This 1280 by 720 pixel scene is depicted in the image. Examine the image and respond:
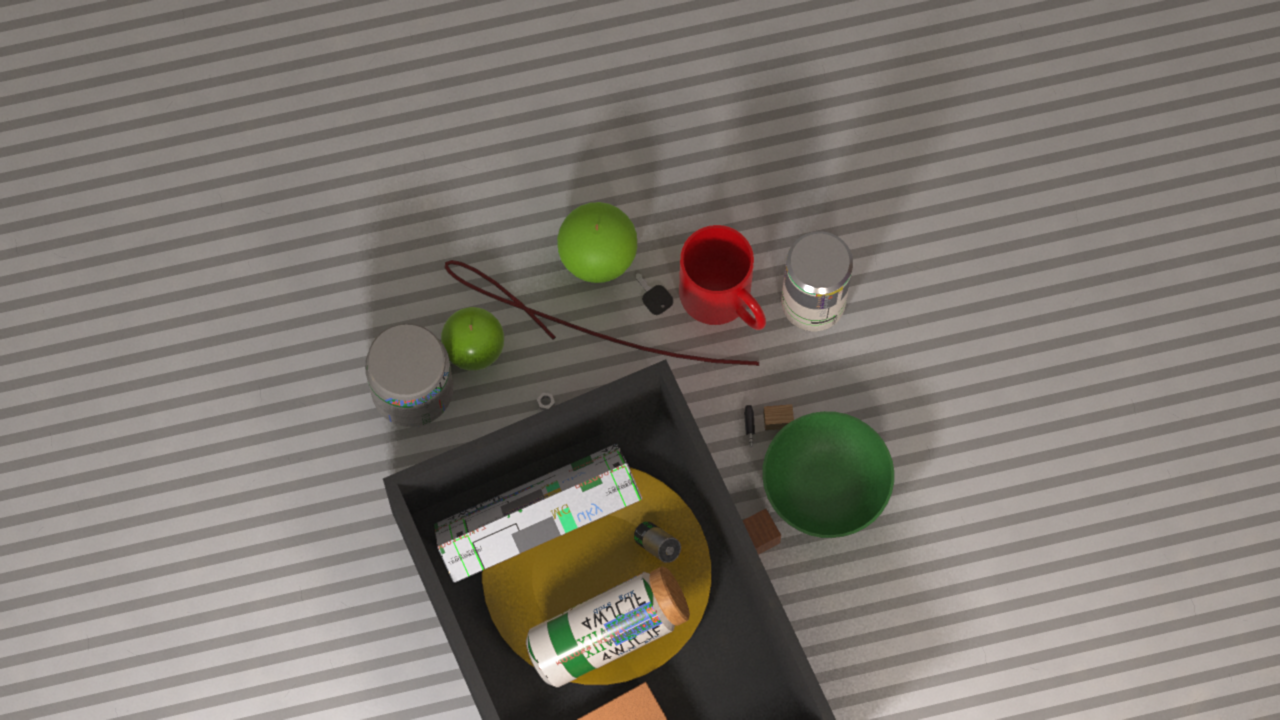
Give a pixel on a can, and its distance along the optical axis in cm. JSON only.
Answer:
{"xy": [816, 281], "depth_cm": 302.2}

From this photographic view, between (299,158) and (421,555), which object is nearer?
(421,555)

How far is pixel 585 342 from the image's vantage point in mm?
3131

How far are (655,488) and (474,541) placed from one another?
0.21 metres

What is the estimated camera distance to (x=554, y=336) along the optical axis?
10.262 feet

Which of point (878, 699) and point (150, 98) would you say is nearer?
point (878, 699)

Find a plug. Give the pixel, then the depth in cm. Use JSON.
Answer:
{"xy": [749, 423], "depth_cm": 309.3}

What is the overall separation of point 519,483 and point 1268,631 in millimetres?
758

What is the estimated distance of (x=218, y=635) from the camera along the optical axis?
303.2 centimetres

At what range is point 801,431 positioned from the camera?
3071 mm

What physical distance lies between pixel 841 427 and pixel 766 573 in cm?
21.3

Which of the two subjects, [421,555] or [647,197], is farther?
[647,197]

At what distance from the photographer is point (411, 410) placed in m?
3.04

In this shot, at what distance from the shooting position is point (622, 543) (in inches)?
120.31

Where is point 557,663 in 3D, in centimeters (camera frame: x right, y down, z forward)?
(-7.9, 29.1, 294.2)

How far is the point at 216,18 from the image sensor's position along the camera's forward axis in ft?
10.65

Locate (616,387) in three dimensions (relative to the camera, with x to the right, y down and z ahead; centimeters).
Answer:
(-2.3, 2.7, 298.9)

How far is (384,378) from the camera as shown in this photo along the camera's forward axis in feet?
9.90

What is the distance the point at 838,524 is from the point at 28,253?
2.882 ft
